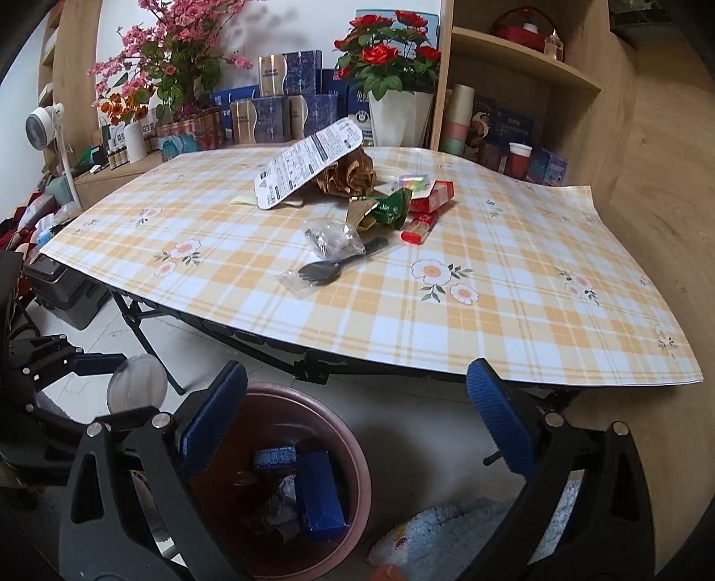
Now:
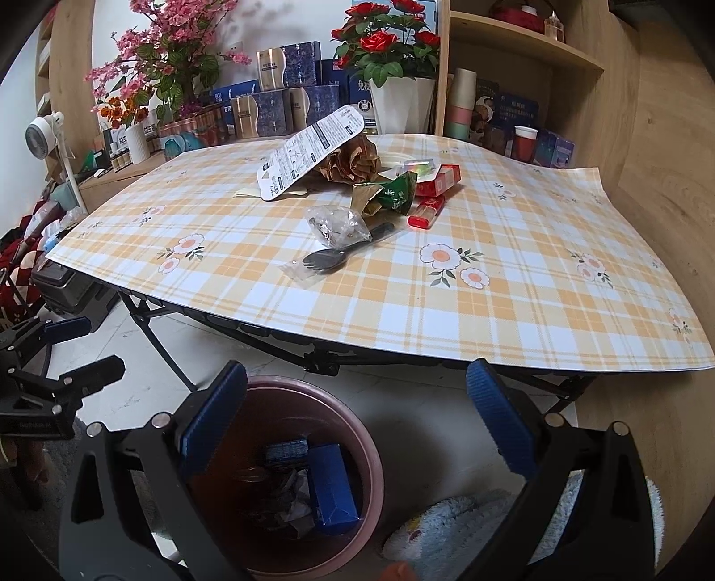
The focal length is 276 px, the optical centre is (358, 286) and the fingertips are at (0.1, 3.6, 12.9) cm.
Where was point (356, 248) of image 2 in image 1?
[350, 261]
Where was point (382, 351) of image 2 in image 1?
[373, 362]
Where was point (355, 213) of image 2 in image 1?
[351, 227]
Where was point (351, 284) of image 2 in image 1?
[345, 296]
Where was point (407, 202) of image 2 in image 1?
[401, 217]
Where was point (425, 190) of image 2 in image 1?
[419, 206]
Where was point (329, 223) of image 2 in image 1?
[325, 236]
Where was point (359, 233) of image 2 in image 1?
[354, 246]
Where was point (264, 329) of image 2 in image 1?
[259, 337]
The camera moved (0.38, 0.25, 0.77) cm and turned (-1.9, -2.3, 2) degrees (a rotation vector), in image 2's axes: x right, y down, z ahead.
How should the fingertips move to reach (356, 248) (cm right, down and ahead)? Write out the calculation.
Same point in image 1: (350, 261)
Lens distortion: small
With the camera's turn undone = (350, 261) rotated by (1.9, 2.3, -2) degrees = (360, 252)
Shift in x = 360 - 356 = 4 px, too small to triangulate
Depth ≈ 25.1 cm
Right of the camera = (x - centre x) × depth / focal length = (356 - 358) × 25.1 / 276 = -0.2 cm
Down from the camera = (y - centre y) × depth / focal length = (248 - 286) × 25.1 / 276 = -3.5 cm
From the fingertips = (right, down, depth) - fingertips = (-0.2, -3.5, 25.1) - (0.1, 3.6, 12.9) = (-0.3, -7.1, 12.2) cm
Between the fingers? no
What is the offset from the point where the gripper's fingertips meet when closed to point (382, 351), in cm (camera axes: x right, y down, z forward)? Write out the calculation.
Same point in image 1: (373, 362)
Lens distortion: small
With the camera's turn undone = (373, 362) rotated by (1.9, 2.3, -2) degrees = (386, 352)
Shift in x = 386 - 382 = 4 px, too small to triangulate
Depth ≈ 17.2 cm
Right of the camera = (x - centre x) × depth / focal length = (382 - 358) × 17.2 / 276 = 1.5 cm
Down from the camera = (y - centre y) × depth / focal length = (351 - 286) × 17.2 / 276 = 4.1 cm
From the fingertips = (right, down, depth) - fingertips = (1.5, 4.1, 17.2) - (0.1, 3.6, 12.9) = (1.4, 0.5, 4.3) cm
Between the fingers? no
